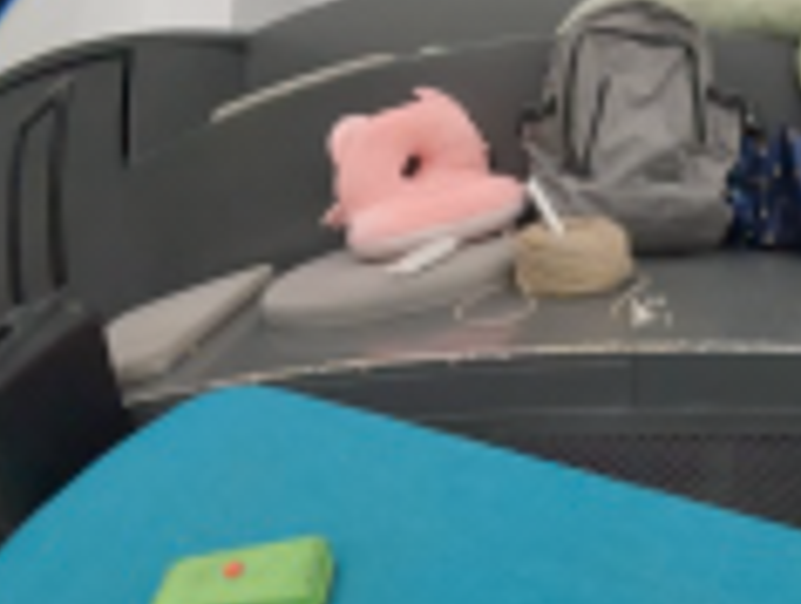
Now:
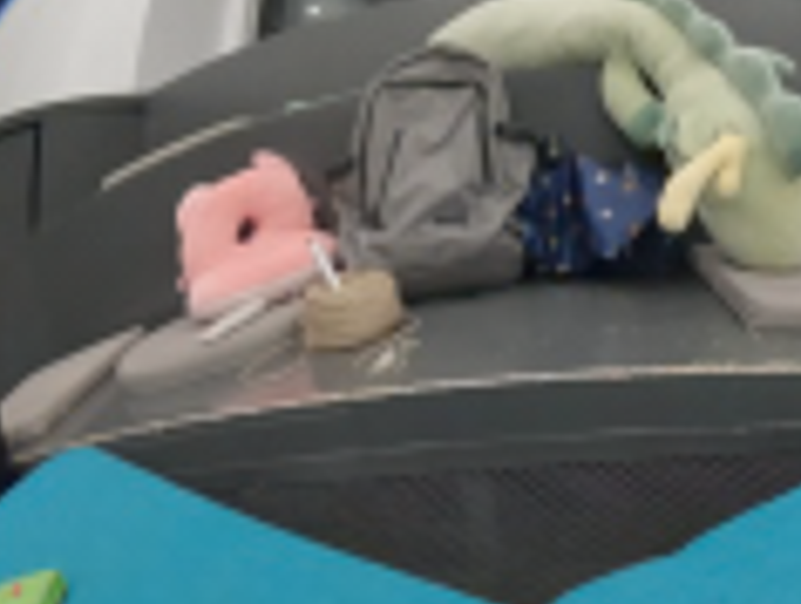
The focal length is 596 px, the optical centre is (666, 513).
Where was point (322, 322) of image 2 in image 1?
[550, 266]
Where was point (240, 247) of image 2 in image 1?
[408, 184]
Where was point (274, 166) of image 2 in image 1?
[442, 103]
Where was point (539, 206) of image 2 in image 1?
[749, 174]
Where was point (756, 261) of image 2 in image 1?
out of view
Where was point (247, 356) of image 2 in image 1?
[453, 295]
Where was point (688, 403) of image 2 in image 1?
out of view
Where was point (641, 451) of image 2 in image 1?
out of view
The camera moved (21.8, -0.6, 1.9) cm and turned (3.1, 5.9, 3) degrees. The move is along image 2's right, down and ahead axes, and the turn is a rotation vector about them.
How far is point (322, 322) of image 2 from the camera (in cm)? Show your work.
Same point in image 1: (550, 266)
Lens distortion: too large to triangulate
Estimated depth: about 63.2 cm
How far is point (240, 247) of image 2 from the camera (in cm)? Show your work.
Same point in image 1: (408, 184)
Lens distortion: too large to triangulate
Estimated depth: about 75.5 cm
